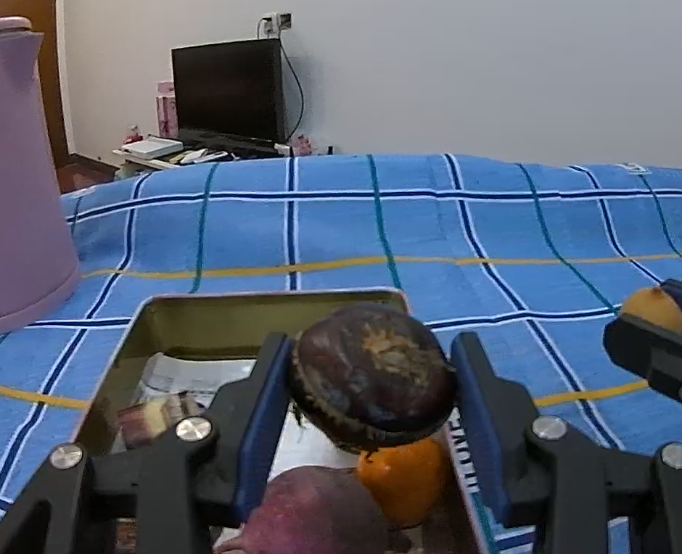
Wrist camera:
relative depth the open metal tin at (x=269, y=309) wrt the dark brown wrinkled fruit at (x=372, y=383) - 148 millimetres
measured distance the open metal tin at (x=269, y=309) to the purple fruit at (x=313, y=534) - 145 millimetres
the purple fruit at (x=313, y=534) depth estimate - 119 millimetres
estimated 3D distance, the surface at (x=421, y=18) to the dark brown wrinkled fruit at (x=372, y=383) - 1510 millimetres
